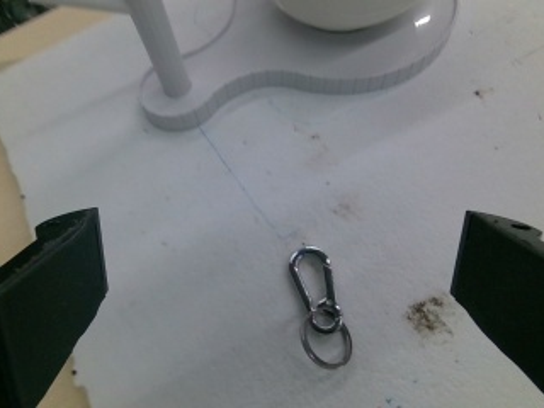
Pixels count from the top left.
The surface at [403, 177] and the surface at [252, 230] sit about 0.099 meters from each other.
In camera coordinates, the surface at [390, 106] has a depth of 0.258 meters.
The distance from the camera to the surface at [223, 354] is 0.194 meters.
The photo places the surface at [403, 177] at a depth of 0.236 meters.
